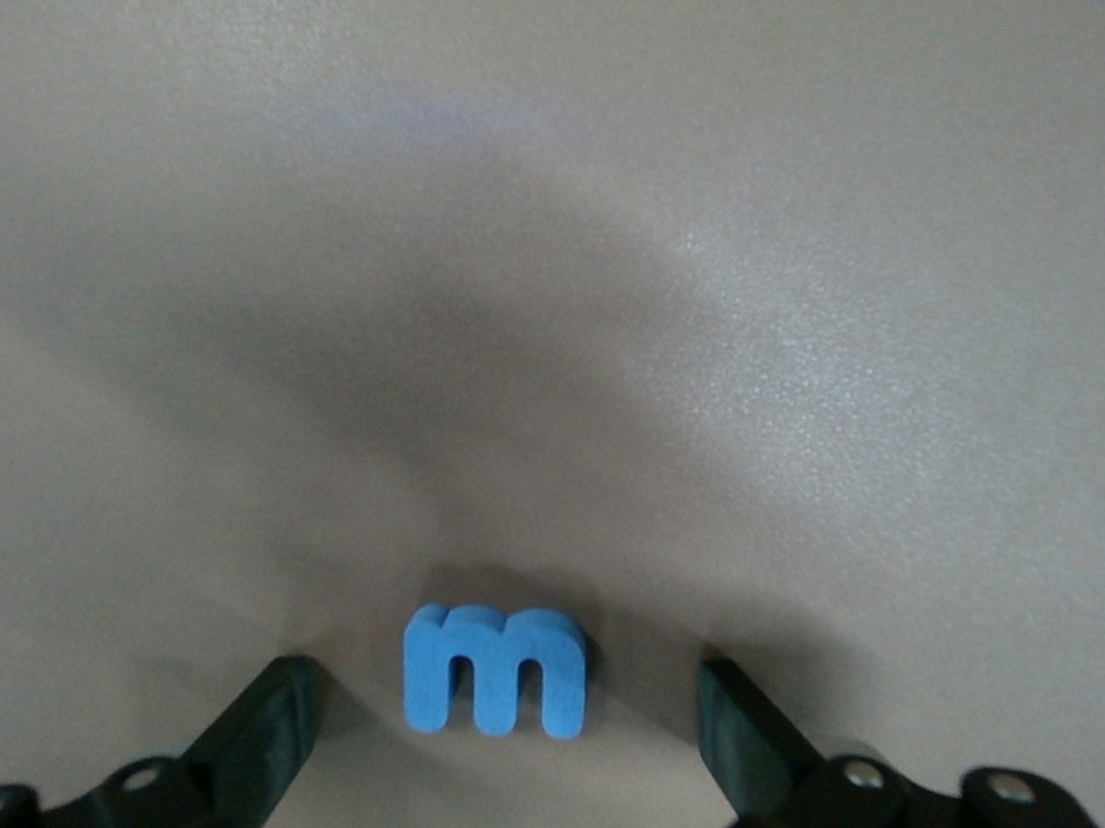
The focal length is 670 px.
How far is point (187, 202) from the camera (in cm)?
13.1
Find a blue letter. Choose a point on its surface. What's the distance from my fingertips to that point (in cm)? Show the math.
Where the fingertips would meet: at (512, 659), depth ~ 16.4 cm
Blue letter: at (496, 642), depth ~ 13.0 cm
Forward = object depth - fingertip depth = 13.0 - 16.4 = -3.4 cm
Right of the fingertips ~ -0.1 cm
Down from the fingertips ~ -1.6 cm
Straight-line distance = sqrt(forward**2 + right**2 + down**2) = sqrt((-3.4)**2 + (-0.1)**2 + (-1.6)**2) = 3.8 cm
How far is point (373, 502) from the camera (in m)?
0.14
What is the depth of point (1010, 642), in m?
0.13
